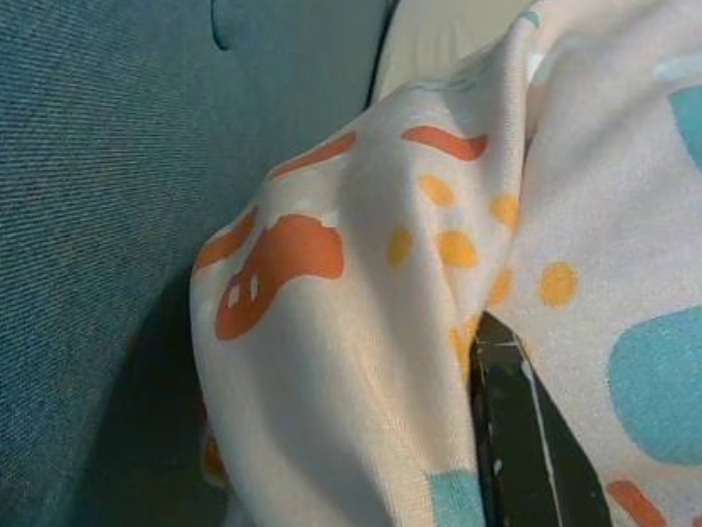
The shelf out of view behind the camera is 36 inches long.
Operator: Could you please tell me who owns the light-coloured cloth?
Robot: Sorry, the photo can't show that.
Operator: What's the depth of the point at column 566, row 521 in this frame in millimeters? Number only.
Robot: 69
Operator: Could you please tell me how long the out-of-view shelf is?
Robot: The shelf is 36 inches long.
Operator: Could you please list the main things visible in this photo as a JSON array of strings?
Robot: ["patterned cloth", "blue-grey textured surface", "black pointed gripper finger"]
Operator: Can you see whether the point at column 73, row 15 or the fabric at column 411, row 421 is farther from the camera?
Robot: point at column 73, row 15
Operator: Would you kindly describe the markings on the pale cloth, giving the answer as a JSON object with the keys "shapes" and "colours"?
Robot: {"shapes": ["rounded blobs", "small dots", "wavy strokes"], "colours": ["orange", "yellow", "teal"]}
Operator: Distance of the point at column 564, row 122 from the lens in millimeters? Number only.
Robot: 130
